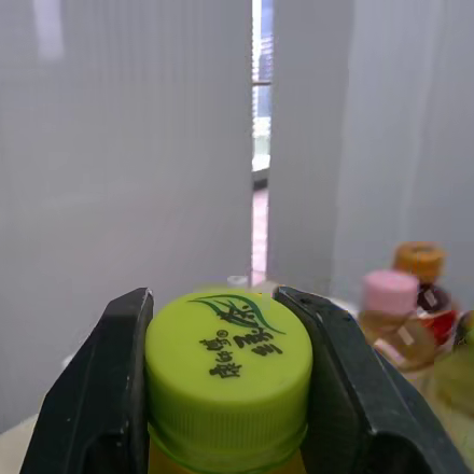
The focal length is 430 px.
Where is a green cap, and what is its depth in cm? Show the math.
Position in the image: (229, 352)
Opposite edges: (147, 382), (308, 382)
Apparent span = 308 - 147 = 161 px
Real span ≈ 2.7 cm
Depth = focal length × real span / apparent span = 430 × 2.7 / 161 = 7.2 cm
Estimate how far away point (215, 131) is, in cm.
90.1
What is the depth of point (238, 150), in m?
0.958
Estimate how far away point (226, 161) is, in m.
0.941
